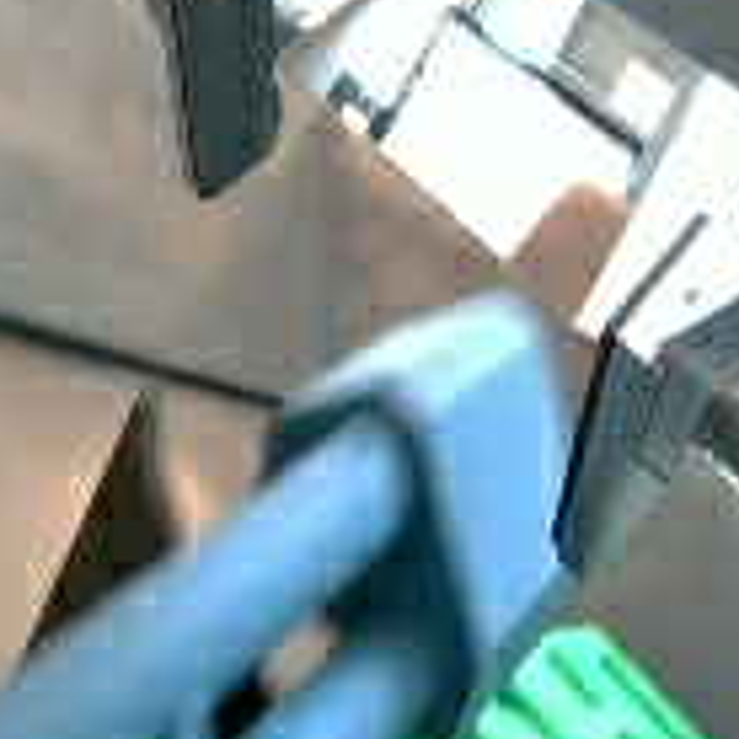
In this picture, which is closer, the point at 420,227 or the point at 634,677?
the point at 634,677

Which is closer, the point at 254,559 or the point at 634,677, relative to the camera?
the point at 254,559

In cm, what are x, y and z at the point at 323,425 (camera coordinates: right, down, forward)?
(-0.9, 0.9, 17.2)

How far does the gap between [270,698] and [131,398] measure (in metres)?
0.267

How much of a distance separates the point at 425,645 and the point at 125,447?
8.1 cm

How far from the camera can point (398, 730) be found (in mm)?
160

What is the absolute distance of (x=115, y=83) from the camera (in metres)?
0.472

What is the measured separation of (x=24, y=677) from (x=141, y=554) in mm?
76

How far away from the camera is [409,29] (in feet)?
12.278

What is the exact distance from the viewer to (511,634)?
17.0 centimetres

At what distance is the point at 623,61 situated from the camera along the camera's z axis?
3.313 meters

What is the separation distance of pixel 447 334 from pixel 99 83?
0.344 m

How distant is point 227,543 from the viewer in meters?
0.137

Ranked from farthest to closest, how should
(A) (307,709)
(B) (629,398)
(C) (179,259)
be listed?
(C) (179,259), (A) (307,709), (B) (629,398)

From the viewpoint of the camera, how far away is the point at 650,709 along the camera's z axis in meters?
0.427

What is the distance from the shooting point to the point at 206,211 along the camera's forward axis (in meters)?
0.532

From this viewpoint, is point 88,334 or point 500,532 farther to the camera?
point 88,334

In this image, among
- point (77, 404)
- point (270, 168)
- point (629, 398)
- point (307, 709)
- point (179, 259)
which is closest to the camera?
point (629, 398)

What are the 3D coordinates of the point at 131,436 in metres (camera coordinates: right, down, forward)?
(-0.056, 0.012, 0.196)

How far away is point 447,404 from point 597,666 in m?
0.285

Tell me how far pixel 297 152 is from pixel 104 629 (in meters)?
0.559

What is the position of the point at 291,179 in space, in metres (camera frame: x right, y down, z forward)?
(-0.059, -0.106, 0.644)

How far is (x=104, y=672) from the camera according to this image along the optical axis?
11.7cm
